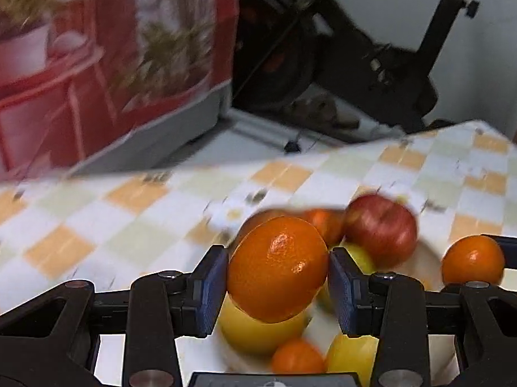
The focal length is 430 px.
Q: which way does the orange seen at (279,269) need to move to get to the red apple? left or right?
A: right
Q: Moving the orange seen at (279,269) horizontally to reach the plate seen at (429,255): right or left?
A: right
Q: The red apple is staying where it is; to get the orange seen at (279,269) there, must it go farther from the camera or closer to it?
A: farther
